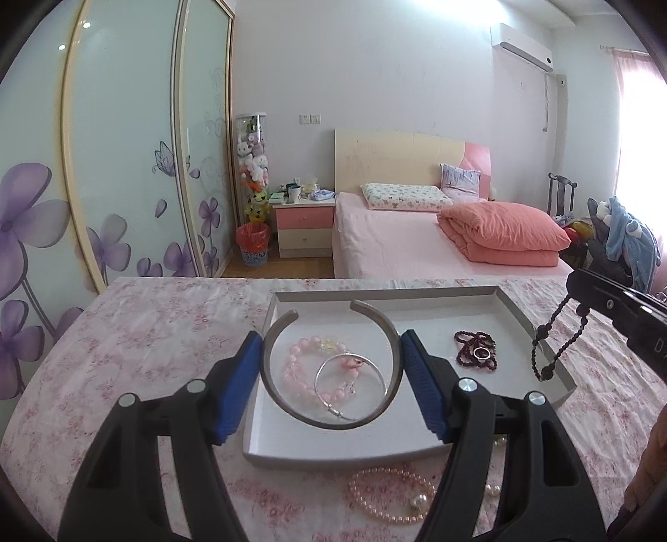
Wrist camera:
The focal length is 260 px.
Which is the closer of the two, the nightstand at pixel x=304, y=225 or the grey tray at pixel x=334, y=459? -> the grey tray
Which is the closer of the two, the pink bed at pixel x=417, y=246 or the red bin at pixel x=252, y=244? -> the pink bed
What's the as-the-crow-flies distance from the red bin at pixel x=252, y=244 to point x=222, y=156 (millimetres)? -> 763 millimetres
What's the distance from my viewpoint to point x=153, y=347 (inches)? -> 10.1 inches
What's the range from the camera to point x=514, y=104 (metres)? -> 1.690 metres
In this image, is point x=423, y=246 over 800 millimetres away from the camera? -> yep
